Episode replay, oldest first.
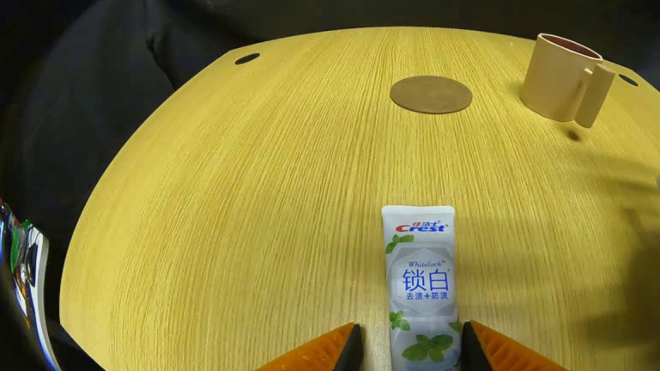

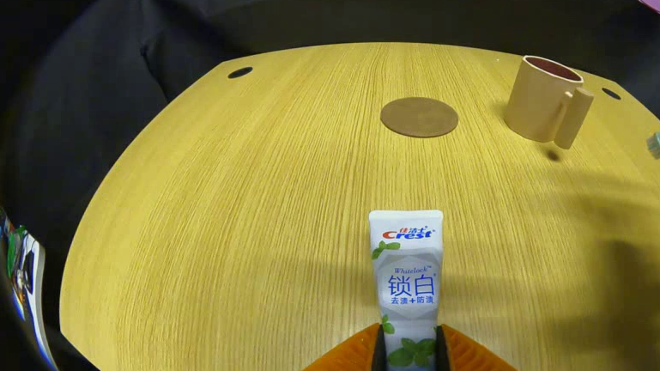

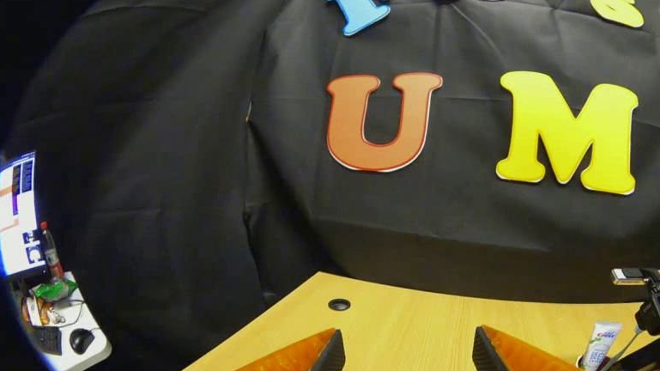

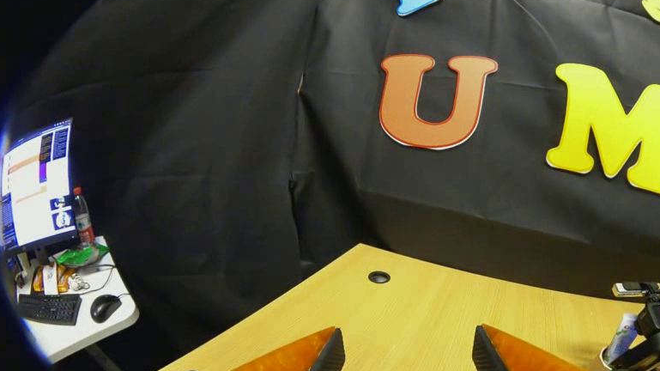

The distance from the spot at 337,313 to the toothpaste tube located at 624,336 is 51 centimetres.
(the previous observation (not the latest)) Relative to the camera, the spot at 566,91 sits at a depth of 42 centimetres.
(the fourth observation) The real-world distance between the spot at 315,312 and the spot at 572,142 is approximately 68 centimetres.
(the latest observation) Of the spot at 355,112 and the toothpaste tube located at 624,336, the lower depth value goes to the toothpaste tube located at 624,336.
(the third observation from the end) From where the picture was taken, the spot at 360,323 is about 16 centimetres away.
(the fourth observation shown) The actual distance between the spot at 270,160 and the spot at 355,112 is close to 30 centimetres.
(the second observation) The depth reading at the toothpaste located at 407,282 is 11 centimetres.
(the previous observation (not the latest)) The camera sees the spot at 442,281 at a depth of 60 centimetres.
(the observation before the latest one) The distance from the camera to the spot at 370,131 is 67 centimetres.
